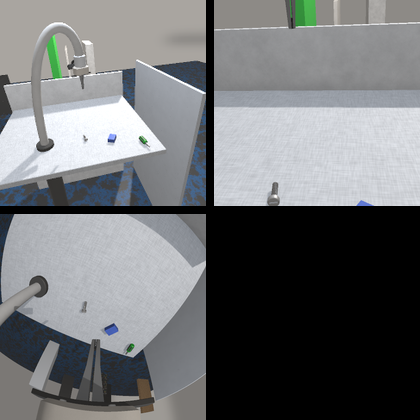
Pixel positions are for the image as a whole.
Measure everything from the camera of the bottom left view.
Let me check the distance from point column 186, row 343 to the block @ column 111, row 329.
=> Estimated: 39.8 cm.
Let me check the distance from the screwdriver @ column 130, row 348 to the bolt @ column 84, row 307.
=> Estimated: 30.4 cm.
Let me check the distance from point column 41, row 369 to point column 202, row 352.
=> Estimated: 194.5 cm.
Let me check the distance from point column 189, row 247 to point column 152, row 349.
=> Estimated: 63.0 cm.
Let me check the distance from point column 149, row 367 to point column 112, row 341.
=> Estimated: 33.3 cm.
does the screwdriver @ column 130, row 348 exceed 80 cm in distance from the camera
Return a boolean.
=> false
